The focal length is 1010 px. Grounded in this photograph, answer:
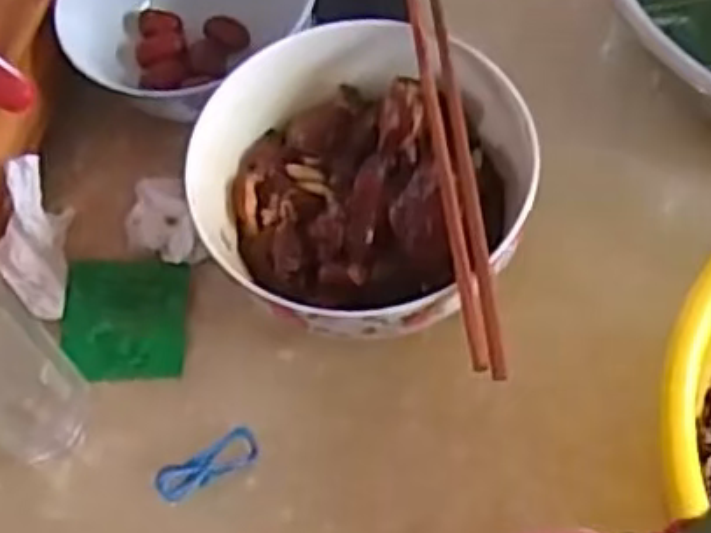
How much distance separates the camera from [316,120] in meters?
0.556

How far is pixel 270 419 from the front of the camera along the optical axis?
53.1 cm

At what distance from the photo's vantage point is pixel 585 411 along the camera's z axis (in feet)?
1.703

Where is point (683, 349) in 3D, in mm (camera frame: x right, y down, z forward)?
(139, 35, 420)

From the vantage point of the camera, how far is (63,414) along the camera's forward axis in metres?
0.519

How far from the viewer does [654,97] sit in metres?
0.609

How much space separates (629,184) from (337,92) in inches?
7.03

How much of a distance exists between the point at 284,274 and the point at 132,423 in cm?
11.3

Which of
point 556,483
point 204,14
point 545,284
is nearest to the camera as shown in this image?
point 556,483

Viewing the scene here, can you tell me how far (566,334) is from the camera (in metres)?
0.539

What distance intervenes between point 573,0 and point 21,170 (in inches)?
14.05

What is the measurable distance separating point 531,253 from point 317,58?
0.160m

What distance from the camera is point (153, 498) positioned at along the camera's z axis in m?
0.516

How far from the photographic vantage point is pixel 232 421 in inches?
21.01

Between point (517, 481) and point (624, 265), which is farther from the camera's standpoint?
point (624, 265)

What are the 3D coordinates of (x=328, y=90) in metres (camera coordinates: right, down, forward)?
(-0.015, -0.100, 0.574)

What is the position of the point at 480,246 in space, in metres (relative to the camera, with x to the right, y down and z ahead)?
(0.058, -0.009, 0.463)

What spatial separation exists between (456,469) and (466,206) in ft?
0.440

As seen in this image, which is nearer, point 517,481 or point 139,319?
point 517,481

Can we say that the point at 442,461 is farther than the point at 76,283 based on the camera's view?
No

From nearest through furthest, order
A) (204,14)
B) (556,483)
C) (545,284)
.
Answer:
(556,483), (545,284), (204,14)

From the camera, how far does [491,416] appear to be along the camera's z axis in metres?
0.522

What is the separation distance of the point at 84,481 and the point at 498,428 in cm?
21.2
